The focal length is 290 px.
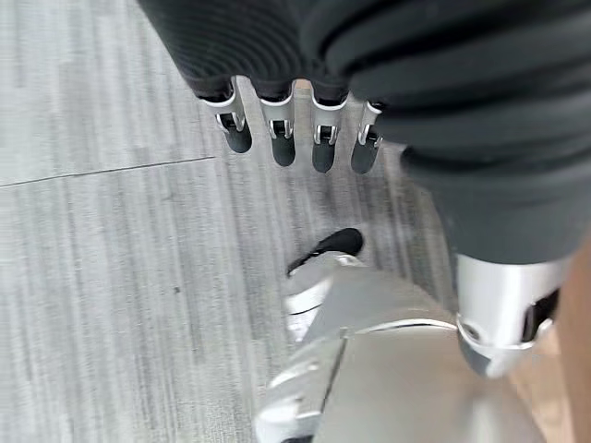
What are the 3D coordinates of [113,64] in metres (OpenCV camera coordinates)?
(-0.413, -0.379, 0.638)

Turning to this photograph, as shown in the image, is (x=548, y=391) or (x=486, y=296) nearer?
(x=486, y=296)

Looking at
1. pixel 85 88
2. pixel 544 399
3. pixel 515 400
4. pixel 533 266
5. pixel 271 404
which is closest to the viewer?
pixel 533 266

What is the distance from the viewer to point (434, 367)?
0.113 metres

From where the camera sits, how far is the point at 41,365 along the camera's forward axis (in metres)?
0.590

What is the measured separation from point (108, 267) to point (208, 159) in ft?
1.012

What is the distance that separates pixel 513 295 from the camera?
0.212 ft

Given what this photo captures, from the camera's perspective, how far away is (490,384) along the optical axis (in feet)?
0.342

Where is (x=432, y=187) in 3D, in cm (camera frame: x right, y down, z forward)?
(2.8, -1.0, 6.1)

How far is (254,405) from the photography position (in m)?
0.603

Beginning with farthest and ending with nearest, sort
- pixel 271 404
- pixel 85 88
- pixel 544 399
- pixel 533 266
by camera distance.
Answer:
pixel 85 88 > pixel 544 399 > pixel 271 404 > pixel 533 266

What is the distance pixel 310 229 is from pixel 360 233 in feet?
0.356

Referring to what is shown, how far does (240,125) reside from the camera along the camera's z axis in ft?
0.522

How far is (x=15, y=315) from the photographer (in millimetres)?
594

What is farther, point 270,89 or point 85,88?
point 85,88

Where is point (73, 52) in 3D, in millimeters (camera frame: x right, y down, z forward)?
(-504, -408, 639)

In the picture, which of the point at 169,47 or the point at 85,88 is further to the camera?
the point at 85,88

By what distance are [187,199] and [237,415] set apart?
0.464 meters

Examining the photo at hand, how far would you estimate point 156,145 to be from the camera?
628 mm

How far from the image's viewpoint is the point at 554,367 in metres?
0.560

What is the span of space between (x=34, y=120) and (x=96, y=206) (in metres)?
0.235

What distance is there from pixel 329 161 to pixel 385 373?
129 millimetres

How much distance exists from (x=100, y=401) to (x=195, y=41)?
753mm
